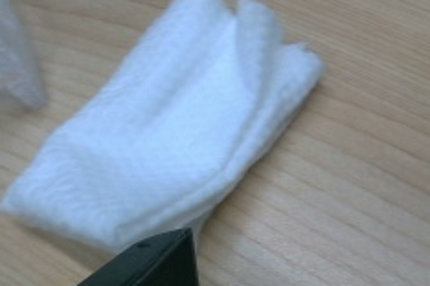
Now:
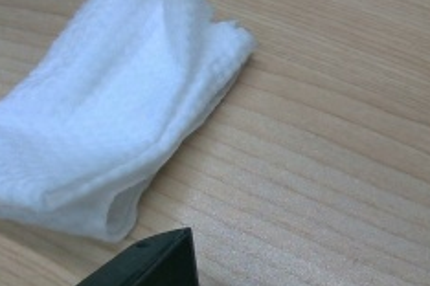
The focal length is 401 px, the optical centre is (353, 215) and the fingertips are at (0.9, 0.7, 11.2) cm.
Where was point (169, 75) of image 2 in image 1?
[238, 100]
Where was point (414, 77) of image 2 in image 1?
out of view
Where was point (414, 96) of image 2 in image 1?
out of view
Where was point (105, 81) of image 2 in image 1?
[174, 101]
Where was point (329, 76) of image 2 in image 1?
[398, 107]
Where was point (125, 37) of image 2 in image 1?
[196, 57]
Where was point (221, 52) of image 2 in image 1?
[291, 77]
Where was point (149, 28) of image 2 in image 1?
[219, 47]
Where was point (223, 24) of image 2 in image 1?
[293, 47]
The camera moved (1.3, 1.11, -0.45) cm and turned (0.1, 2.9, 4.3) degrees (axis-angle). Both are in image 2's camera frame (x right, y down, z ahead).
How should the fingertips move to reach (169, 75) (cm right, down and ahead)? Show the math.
In image 1: (238, 100)
Lens distortion: small
Without the rotation = (238, 100) rotated by (-0.1, -2.9, -4.3) degrees = (207, 109)
Shift in x = 207 - 169 = 38 px
Pixels from centre = 207 - 353 = -146 px
Depth = (focal length * move right - pixels from centre * move ahead) / shift = (401 * 1.3 - (-146) * (-0.45)) / 38 = (521.3 - 65.7) / 38 = 455.6 / 38 = 12.0 cm
Right of the camera = (x - centre x) * depth / focal length = (169 - 353) * 12.0 / 401 = -5.5 cm
Down from the camera = (y - centre y) * depth / focal length = (75 - 215) * 12.0 / 401 = -4.2 cm
Offset = (right, down, depth) - fingertips = (-5.5, -4.2, 12.0) - (0.9, 0.7, 11.2) = (-6.4, -4.9, 0.8) cm
If I closed now, would that point be between the fingertips? no
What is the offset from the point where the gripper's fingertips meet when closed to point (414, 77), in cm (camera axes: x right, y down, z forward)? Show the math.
In image 1: out of view, so can't triangulate
Estimated depth: about 13.0 cm
Right of the camera = (x - centre x) * depth / focal length = (414 - 353) * 13.0 / 401 = 2.0 cm
Down from the camera = (y - centre y) * depth / focal length = (77 - 215) * 13.0 / 401 = -4.5 cm
Offset = (right, down, depth) - fingertips = (2.0, -4.5, 13.0) - (0.9, 0.7, 11.2) = (1.1, -5.2, 1.8) cm
If I closed now, would that point be between the fingertips? no
